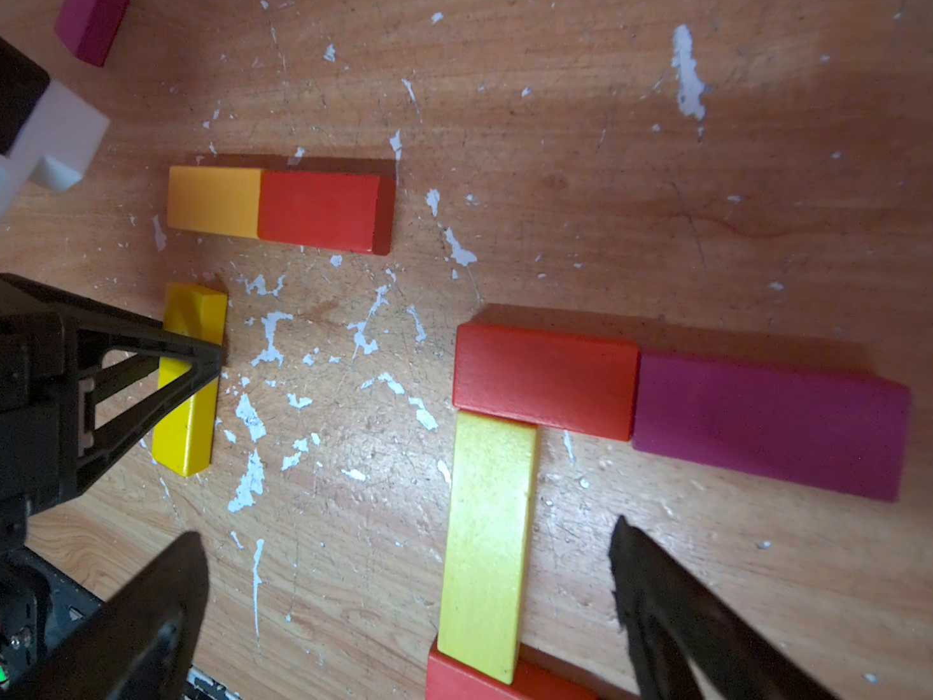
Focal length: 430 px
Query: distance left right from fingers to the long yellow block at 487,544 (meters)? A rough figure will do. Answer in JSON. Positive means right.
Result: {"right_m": 0.03}
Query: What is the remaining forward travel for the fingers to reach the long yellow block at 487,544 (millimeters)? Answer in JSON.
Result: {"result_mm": 41}
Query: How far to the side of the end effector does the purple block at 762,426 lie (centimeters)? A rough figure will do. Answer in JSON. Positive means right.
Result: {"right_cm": 10}
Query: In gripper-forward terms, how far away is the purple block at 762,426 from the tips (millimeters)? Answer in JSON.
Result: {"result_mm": 31}
